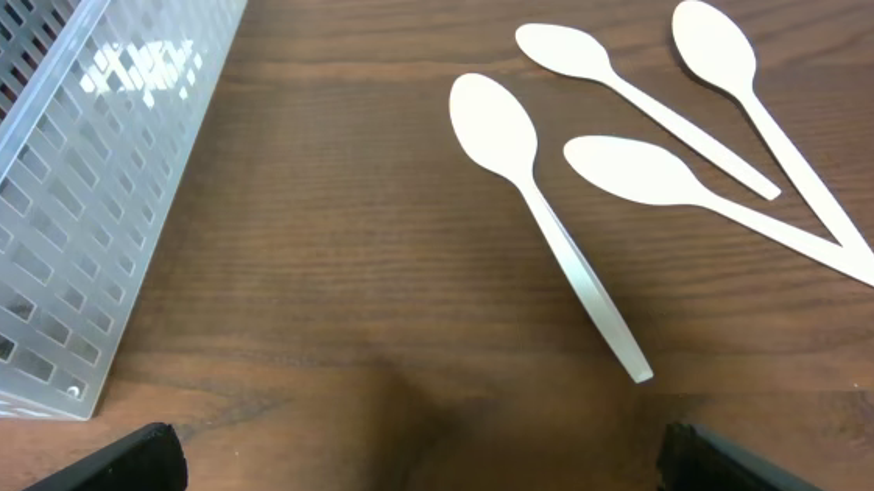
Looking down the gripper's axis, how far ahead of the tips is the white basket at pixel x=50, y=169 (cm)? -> About 9.8 centimeters along the axis.
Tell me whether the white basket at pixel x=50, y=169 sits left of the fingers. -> Yes
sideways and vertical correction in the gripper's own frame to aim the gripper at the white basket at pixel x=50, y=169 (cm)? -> It's 12.4 centimeters to the left and 3.4 centimeters up.
